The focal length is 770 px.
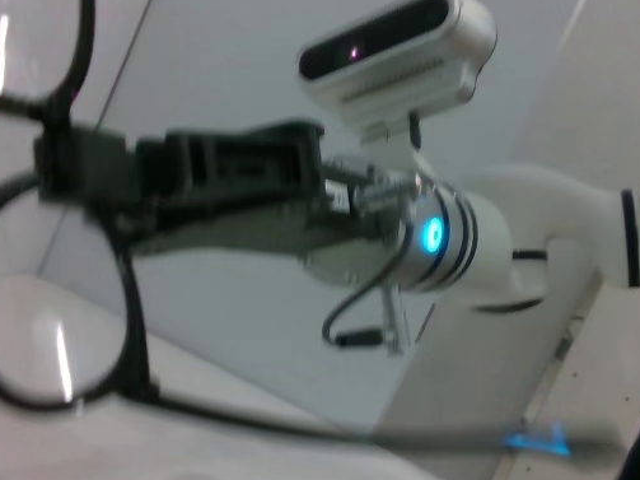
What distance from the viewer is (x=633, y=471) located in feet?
3.274

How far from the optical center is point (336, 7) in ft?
2.550

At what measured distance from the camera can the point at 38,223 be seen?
79.4 cm

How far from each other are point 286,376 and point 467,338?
203 mm

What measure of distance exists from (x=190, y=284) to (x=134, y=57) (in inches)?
9.51

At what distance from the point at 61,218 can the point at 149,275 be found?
4.48 inches

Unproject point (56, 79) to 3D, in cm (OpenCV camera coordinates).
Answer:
(-23.5, -14.3, 70.4)

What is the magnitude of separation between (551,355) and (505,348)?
0.432 ft

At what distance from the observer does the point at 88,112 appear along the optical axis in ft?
2.585

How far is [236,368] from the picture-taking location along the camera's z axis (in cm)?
80.1

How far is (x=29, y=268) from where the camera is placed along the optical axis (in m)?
0.819

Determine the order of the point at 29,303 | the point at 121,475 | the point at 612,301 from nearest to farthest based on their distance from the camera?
the point at 121,475 < the point at 29,303 < the point at 612,301

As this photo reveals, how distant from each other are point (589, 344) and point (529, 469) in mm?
315

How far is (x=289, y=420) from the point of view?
735 mm

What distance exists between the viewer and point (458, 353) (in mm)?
841

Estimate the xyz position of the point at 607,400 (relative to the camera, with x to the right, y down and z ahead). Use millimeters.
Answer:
(644, 360, 1736)

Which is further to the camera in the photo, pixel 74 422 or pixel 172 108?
pixel 172 108

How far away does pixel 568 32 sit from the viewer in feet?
2.454

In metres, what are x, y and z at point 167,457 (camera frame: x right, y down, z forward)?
(-0.106, 0.152, 0.539)

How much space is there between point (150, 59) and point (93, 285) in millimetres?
245

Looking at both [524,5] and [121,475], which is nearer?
[121,475]

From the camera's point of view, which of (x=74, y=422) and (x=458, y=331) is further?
(x=458, y=331)

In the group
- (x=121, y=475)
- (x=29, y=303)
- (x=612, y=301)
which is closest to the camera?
(x=121, y=475)
